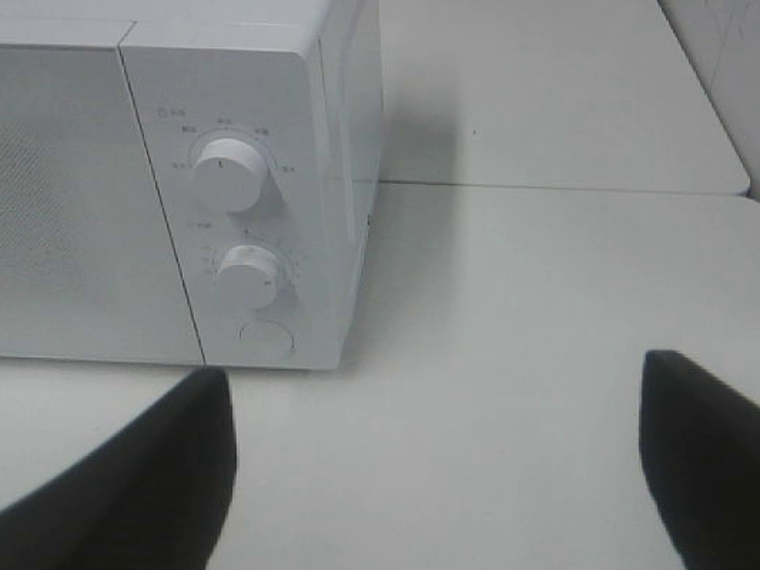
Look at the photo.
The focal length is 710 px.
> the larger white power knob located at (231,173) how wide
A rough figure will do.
35 mm
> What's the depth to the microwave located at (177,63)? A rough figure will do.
352 mm
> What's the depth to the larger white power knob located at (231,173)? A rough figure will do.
372 mm
